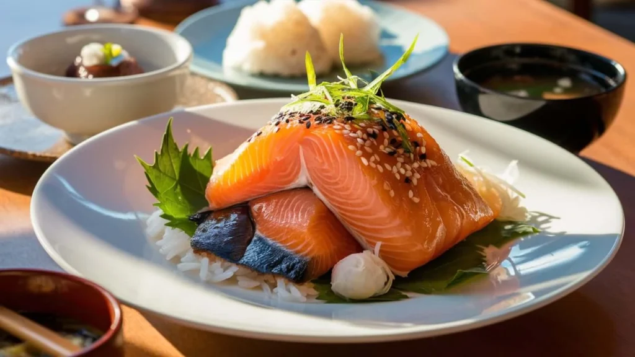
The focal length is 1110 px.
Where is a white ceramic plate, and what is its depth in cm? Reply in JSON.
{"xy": [151, 281], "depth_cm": 48.8}
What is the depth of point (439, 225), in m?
0.533
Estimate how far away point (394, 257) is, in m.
0.525
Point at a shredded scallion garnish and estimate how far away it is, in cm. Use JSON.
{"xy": [355, 94], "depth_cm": 55.7}
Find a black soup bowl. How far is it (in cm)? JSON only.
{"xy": [542, 90], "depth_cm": 70.3}
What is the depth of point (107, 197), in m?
0.568
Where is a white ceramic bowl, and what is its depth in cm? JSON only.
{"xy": [98, 93], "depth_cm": 65.0}
